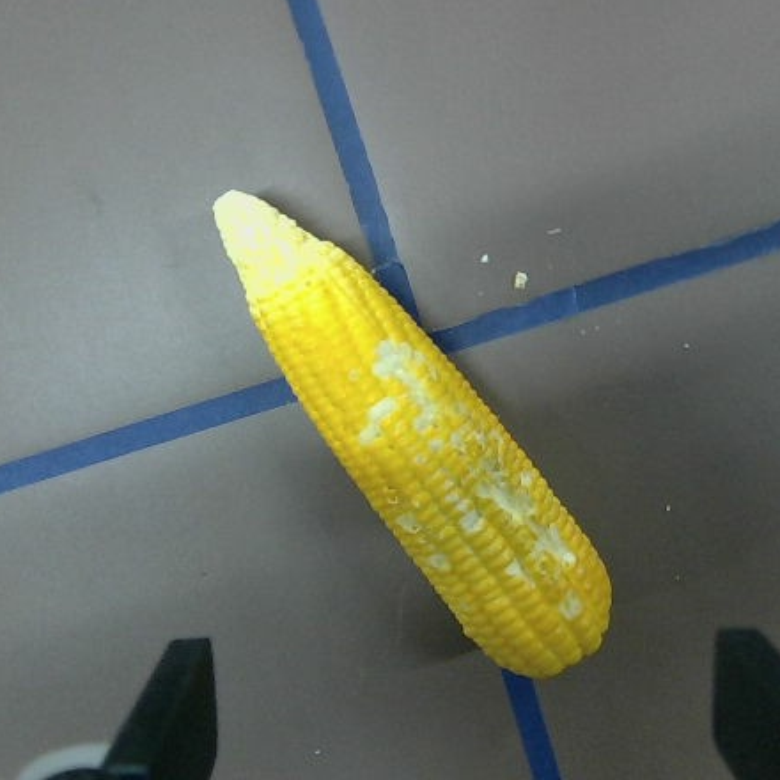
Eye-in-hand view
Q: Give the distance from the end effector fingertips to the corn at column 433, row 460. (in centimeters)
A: about 9.2 cm
